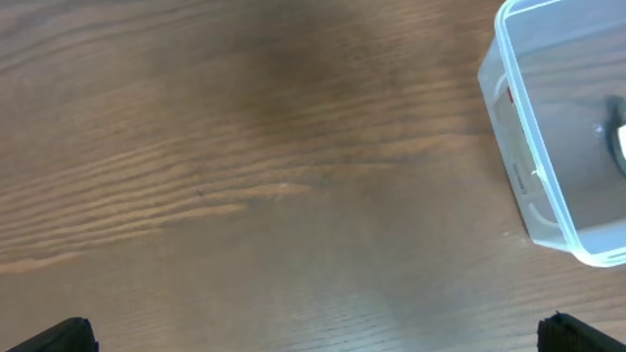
Distance from camera: which is greater, the spot at pixel (558, 190) or the spot at pixel (596, 172)?
a. the spot at pixel (596, 172) b. the spot at pixel (558, 190)
a
depth from camera for the spot at pixel (197, 196)
a. 67 millimeters b. 120 millimeters c. 389 millimeters d. 216 millimeters
c
distance camera the spot at pixel (609, 91)
a. 1101 millimeters b. 756 millimeters c. 356 millimeters d. 519 millimeters
c
I want to know how far the spot at pixel (118, 150) is from the camera.
a. 714 millimeters b. 406 millimeters
b
